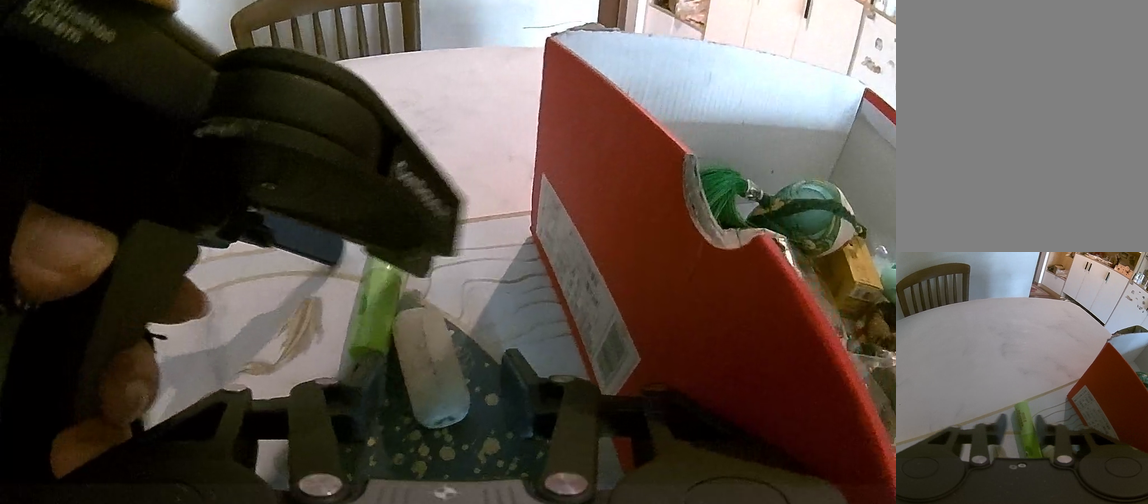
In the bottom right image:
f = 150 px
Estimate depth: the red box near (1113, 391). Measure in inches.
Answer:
5.1 in.
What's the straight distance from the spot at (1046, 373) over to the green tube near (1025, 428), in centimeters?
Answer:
10.1 cm.
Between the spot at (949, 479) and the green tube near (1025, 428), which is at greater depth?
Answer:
The green tube near (1025, 428).
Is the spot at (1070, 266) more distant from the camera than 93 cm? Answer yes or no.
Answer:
Yes.
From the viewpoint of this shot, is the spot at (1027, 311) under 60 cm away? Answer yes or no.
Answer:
Yes.
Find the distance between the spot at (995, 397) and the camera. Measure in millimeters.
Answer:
186 mm.
